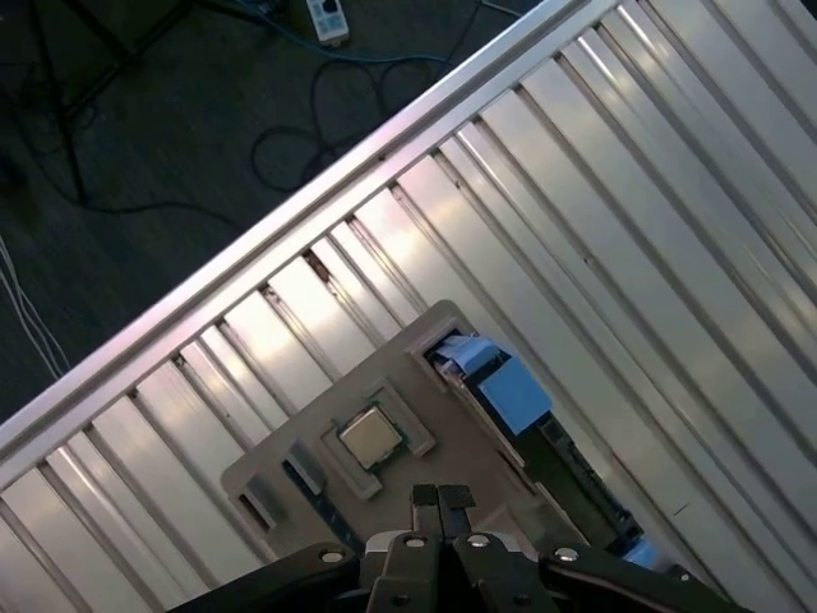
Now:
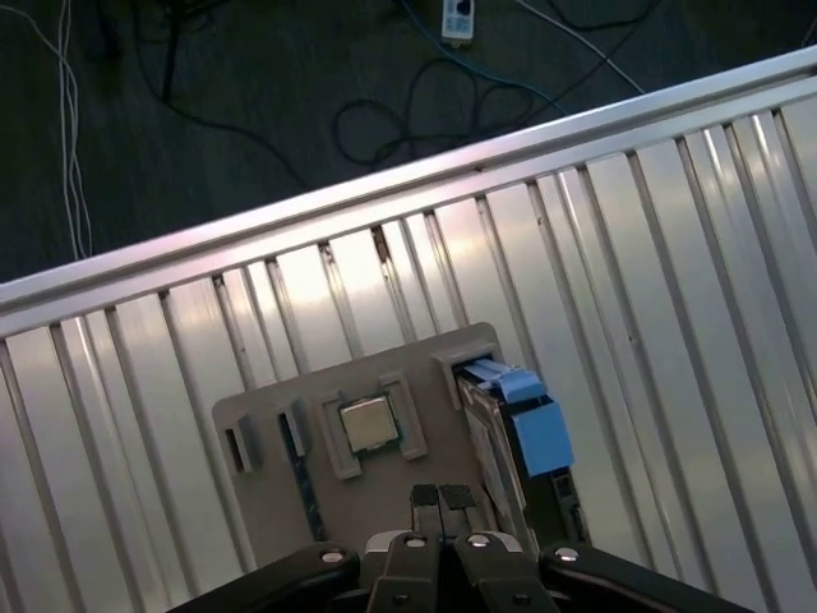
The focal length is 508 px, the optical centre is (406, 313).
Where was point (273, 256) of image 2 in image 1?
[221, 316]
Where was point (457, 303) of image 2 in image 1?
[410, 292]
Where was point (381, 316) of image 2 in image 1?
[343, 332]
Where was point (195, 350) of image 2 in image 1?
[185, 434]
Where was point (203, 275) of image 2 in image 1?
[163, 360]
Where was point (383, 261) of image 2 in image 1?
[326, 280]
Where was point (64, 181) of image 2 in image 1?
[20, 317]
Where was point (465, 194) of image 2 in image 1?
[378, 187]
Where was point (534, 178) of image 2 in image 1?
[436, 146]
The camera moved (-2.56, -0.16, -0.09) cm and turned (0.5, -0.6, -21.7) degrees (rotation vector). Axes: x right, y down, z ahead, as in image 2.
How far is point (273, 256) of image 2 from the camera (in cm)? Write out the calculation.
Same point in image 1: (221, 316)
Lens distortion: small
With the camera's turn undone = (221, 316) rotated by (-0.5, 0.6, 21.7) degrees = (238, 253)
Shift in x = 238 - 273 = -35 px
Pixels from centre = 238 - 406 = -168 px
Depth = (focal length * move right - pixels from centre * move ahead) / shift = (508 * (-2.56) - (-168) * (-0.09)) / (-35) = (-1300.48 - 15.12) / (-35) = -1315.6 / (-35) = 37.6 cm
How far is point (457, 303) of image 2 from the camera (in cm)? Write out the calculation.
Same point in image 1: (410, 292)
Lens distortion: small
With the camera's turn undone = (410, 292) rotated by (-0.5, 0.6, 21.7) degrees = (422, 300)
Shift in x = 422 - 457 = -35 px
Pixels from centre = 422 - 406 = 16 px
Depth = (focal length * move right - pixels from centre * move ahead) / shift = (508 * (-2.56) - 16 * (-0.09)) / (-35) = (-1300.48 - (-1.44)) / (-35) = -1299.04 / (-35) = 37.1 cm
